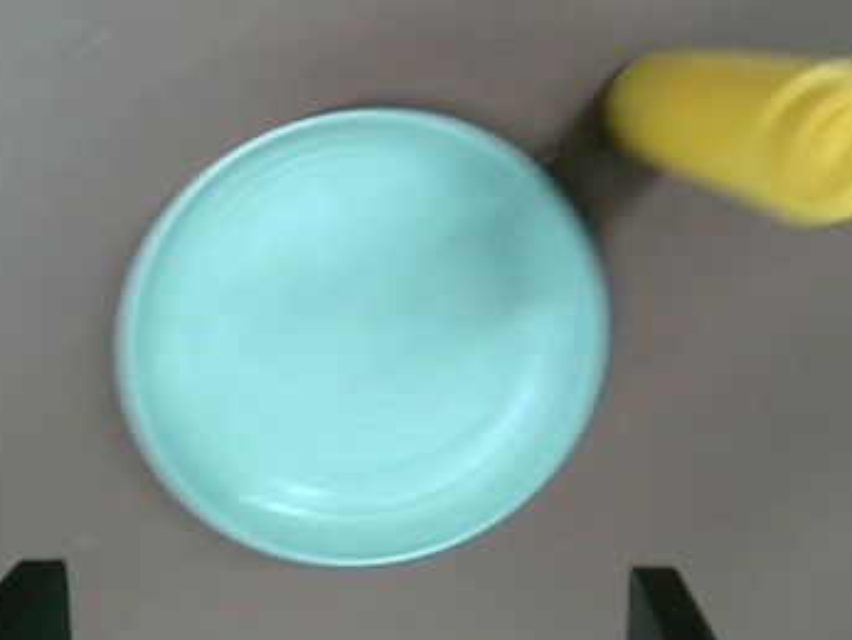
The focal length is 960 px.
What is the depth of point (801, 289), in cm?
44.6
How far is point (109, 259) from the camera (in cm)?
39.1
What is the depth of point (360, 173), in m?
0.390
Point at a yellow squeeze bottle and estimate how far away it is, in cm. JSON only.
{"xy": [806, 139], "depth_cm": 26.8}
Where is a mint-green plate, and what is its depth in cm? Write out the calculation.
Position in the image: (363, 333)
Edge pixels: (129, 415), (596, 259)
Apparent size = √((596 − 129)² + (415 − 259)²) = 492 px
True size ≈ 20.2 cm
Distance from the camera = focal length × true size ÷ apparent size = 960 × 20.2 ÷ 492 = 39.4 cm
